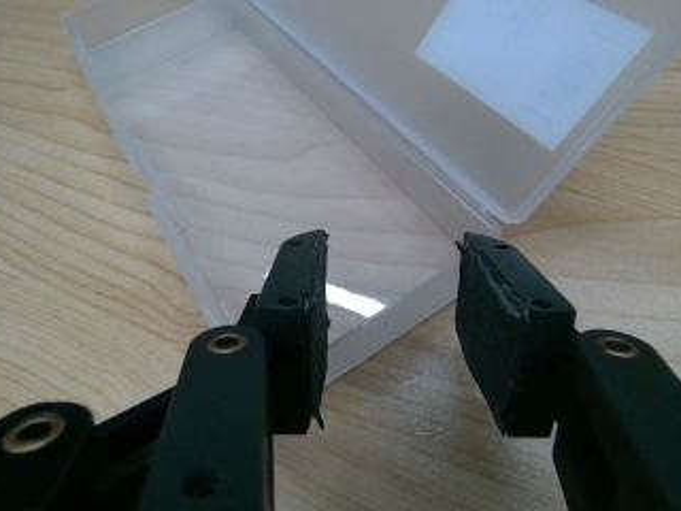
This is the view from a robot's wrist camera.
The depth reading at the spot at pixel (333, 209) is 14.9 cm.
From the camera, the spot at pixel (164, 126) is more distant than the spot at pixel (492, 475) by 8.6 cm.
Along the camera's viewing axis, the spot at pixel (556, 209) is 13.6 cm out.
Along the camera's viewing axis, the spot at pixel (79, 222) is 16.5 cm out.
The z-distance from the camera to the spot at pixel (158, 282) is 14.5 cm.
